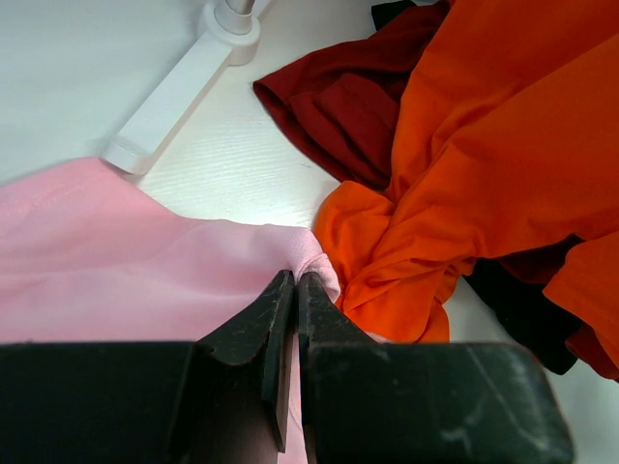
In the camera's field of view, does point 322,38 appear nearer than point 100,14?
No

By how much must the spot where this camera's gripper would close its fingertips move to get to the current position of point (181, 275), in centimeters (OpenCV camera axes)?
(-7.8, 0.8, 9.2)

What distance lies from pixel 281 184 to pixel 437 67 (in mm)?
202

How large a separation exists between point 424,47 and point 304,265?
0.356 meters

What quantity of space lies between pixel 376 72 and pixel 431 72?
0.059 m

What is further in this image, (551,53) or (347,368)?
(551,53)

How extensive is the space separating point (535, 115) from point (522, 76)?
76 mm

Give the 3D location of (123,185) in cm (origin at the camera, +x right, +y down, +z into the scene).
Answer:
(-13.6, -3.8, 27.1)

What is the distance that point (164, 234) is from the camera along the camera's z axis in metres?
0.261

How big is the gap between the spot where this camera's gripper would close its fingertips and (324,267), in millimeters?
12

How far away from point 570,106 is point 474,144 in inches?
2.92

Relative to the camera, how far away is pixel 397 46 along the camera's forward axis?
41.7 centimetres

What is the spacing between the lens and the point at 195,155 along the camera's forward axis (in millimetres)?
317

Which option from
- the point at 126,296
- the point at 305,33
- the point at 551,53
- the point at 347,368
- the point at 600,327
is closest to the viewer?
the point at 347,368

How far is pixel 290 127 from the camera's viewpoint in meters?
0.363

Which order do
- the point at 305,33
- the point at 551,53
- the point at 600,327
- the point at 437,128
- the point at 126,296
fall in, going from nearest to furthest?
the point at 126,296, the point at 600,327, the point at 551,53, the point at 437,128, the point at 305,33

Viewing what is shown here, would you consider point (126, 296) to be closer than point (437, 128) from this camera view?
Yes

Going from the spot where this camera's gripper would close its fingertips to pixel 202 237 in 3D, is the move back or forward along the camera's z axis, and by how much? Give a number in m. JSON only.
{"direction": "forward", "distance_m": 0.086}

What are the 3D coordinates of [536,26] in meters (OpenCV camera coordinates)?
(0.187, -0.176, 0.312)

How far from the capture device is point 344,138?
363mm

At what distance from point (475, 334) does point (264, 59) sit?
35.2 centimetres

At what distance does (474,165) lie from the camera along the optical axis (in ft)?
1.083

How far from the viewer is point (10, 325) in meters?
0.221

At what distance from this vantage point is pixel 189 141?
1.045 ft

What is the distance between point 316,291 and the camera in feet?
0.386

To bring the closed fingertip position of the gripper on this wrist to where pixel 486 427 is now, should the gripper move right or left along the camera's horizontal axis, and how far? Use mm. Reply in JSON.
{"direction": "right", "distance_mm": 20}

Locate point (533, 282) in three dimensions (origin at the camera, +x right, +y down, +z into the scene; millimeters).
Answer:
(209, 43, 355)
